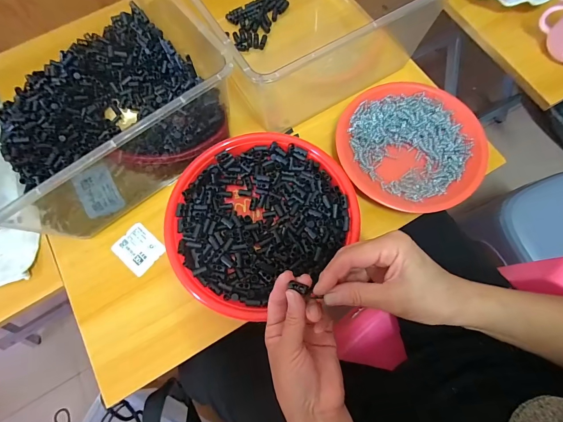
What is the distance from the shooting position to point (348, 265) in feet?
0.888

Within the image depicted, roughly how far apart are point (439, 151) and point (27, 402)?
1219 millimetres

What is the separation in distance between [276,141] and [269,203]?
88 mm

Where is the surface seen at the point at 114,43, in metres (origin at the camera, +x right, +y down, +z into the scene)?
(-0.251, -0.253, 0.466)

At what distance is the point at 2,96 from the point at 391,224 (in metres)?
0.637

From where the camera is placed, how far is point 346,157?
16.46 inches

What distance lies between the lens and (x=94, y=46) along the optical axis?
1.520 ft

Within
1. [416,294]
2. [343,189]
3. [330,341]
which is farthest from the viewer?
[343,189]

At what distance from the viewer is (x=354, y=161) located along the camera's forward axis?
0.429m

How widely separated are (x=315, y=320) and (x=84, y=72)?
0.483 meters

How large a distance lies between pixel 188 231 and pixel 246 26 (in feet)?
1.185

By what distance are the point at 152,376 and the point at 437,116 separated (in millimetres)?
503

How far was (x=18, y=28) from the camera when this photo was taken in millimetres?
682

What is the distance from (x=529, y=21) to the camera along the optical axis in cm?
48.3

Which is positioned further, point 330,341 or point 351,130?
point 351,130

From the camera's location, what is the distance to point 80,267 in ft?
1.330

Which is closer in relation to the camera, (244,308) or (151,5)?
(244,308)

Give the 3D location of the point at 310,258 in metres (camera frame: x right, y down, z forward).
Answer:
(0.035, 0.058, 0.379)

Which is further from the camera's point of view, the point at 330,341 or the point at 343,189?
the point at 343,189

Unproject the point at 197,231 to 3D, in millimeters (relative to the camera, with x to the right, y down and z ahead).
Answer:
(-106, 25, 390)

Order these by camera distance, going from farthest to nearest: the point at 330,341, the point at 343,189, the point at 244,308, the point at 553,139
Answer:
the point at 553,139 > the point at 343,189 > the point at 244,308 > the point at 330,341

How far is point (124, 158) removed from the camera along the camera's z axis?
1.392 ft

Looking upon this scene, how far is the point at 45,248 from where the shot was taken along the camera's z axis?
1.368 feet
